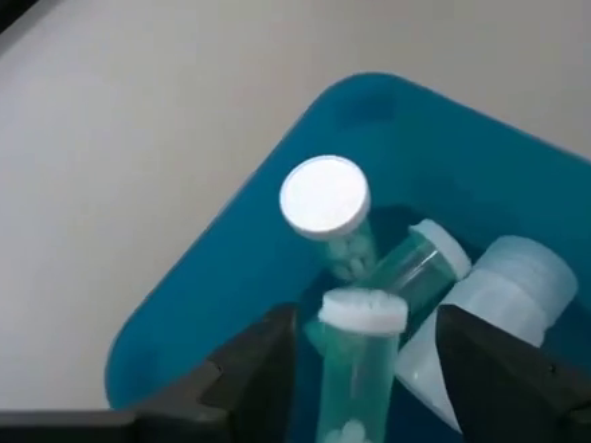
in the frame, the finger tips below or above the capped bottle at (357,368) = above
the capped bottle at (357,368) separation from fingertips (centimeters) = 3
